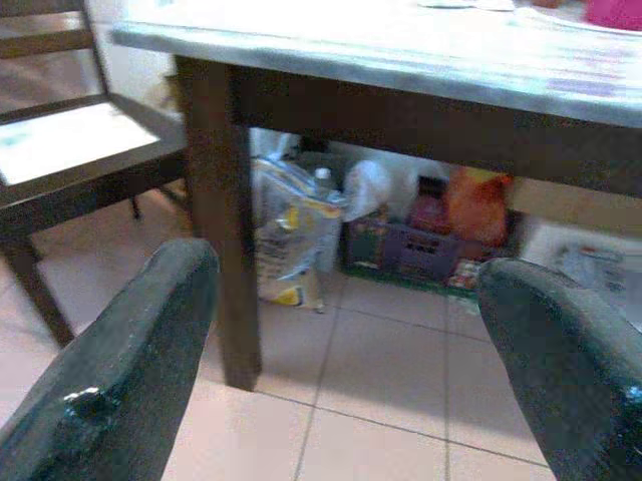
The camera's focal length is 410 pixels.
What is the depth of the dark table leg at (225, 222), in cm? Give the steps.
Actual size ≈ 7.8 cm
Opposite edges: (195, 225), (251, 220)
Size in the image = √((251 − 195)² + (225 − 220)²) = 56 px
Distance from the camera = focal length × actual size / size in the image = 410 × 7.8 / 56 = 57.1 cm
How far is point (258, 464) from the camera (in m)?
0.783
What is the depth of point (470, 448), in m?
0.839
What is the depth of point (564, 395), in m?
0.071
